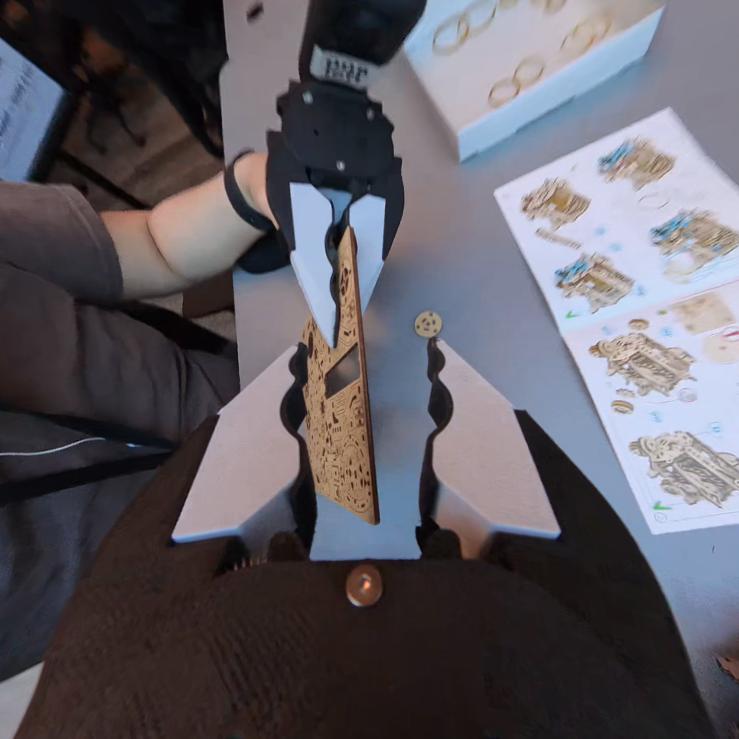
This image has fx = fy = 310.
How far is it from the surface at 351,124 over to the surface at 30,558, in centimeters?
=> 40.4 centimetres
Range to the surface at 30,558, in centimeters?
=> 24.7 centimetres
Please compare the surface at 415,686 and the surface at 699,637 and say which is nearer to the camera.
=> the surface at 415,686
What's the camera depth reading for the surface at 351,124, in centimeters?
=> 19.6 centimetres
